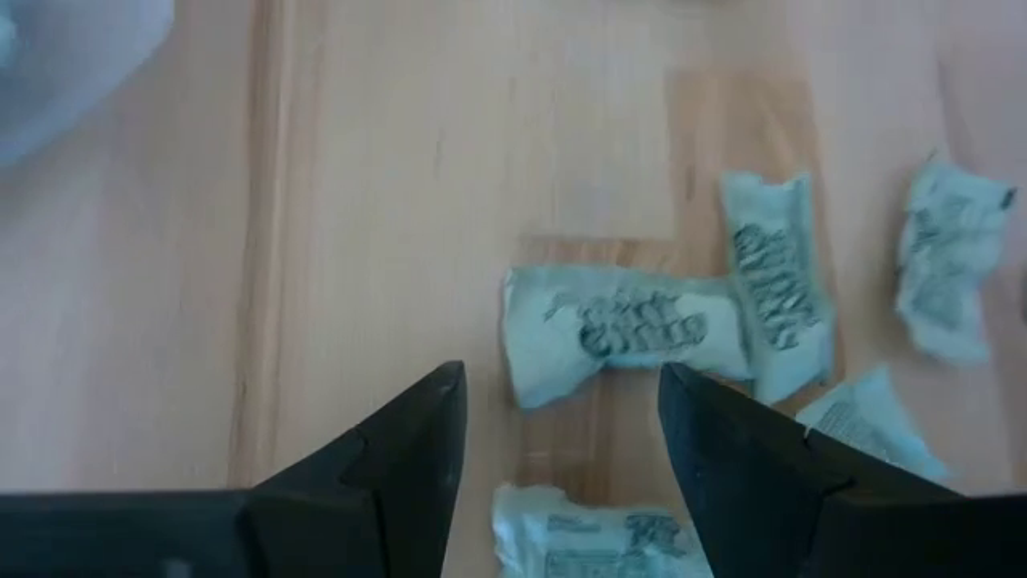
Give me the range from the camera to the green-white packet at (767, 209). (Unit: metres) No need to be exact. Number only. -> 0.13
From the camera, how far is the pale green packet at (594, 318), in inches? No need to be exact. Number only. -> 5
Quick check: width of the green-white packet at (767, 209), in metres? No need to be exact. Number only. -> 0.02
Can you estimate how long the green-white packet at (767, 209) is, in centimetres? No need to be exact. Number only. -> 5
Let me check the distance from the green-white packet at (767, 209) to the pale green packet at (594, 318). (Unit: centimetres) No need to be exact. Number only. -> 5
